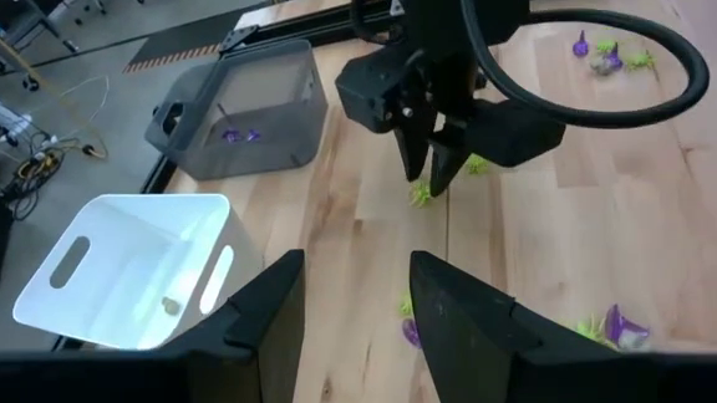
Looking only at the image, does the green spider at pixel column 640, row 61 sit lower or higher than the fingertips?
In the image, the green spider at pixel column 640, row 61 appears higher than the fingertips.

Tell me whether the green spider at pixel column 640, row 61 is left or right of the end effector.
The green spider at pixel column 640, row 61? right.

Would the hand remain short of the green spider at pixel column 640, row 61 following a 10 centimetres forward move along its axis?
Yes.

